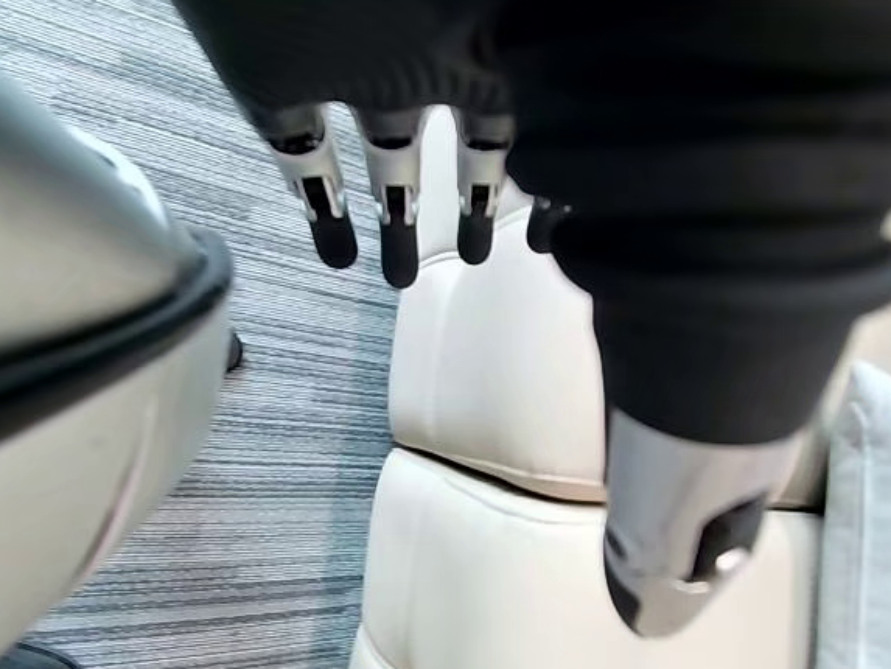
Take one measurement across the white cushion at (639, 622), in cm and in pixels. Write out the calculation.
Real size ≈ 38.9 cm
Opposite edges: (367, 581), (809, 648)
Size in pixels = √((809 - 367)² + (648 - 581)²) = 447 px
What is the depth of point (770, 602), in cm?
36.2
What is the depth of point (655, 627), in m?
0.087
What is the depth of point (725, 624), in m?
0.337
